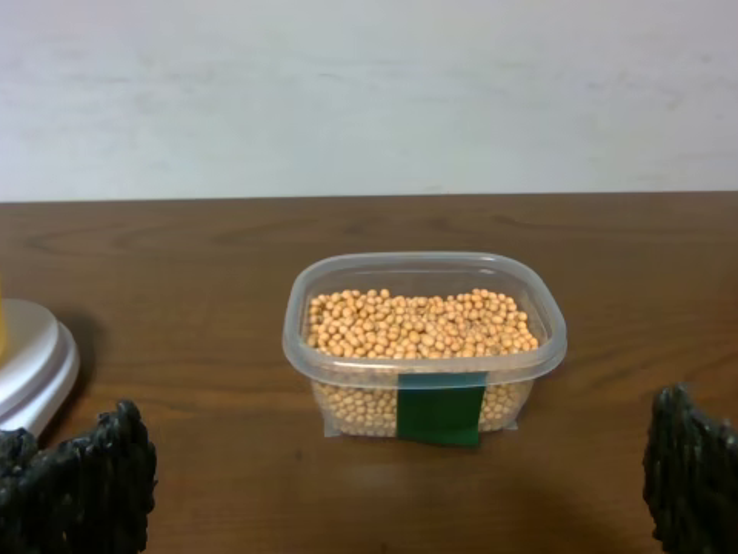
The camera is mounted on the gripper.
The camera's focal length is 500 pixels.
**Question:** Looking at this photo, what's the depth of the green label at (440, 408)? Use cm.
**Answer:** 26.8

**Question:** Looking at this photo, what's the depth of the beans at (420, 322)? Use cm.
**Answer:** 31.3

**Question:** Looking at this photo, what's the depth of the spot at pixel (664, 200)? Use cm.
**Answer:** 59.9

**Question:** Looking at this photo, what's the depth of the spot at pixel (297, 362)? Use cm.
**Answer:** 26.1

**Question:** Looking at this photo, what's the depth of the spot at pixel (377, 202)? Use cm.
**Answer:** 60.1

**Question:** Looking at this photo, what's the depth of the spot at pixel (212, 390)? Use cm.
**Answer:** 34.0

